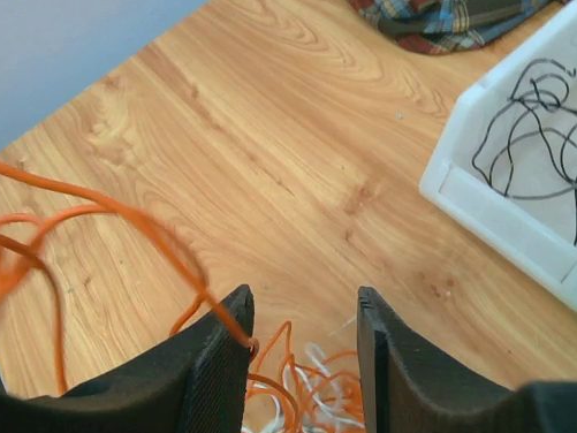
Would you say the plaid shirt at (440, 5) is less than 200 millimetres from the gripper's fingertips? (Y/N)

N

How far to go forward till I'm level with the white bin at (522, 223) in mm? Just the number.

103

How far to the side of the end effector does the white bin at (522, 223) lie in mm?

right by 116

